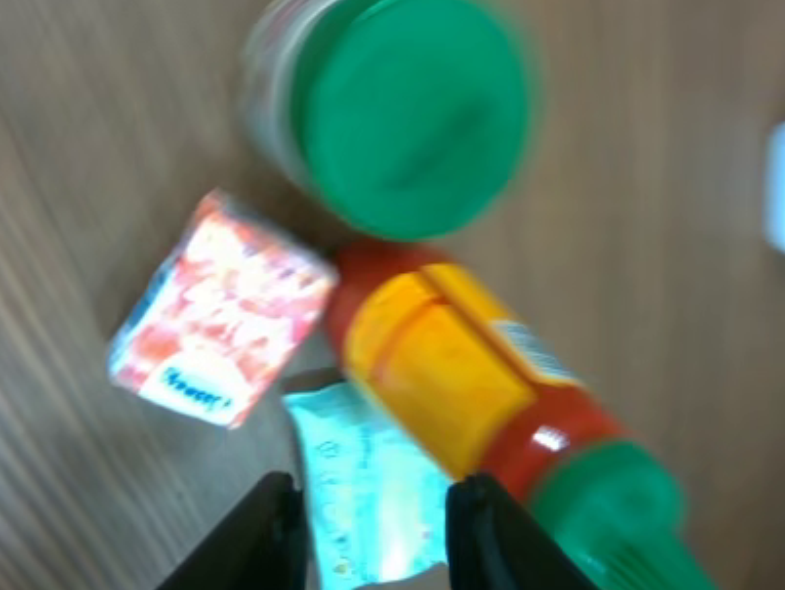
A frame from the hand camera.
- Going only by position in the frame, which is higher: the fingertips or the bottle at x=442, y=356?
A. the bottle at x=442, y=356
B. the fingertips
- A. the bottle at x=442, y=356
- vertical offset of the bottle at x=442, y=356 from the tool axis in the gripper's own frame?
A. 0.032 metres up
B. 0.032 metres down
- B. 0.032 metres down
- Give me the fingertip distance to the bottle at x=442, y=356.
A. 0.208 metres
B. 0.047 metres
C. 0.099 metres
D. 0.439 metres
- C. 0.099 metres
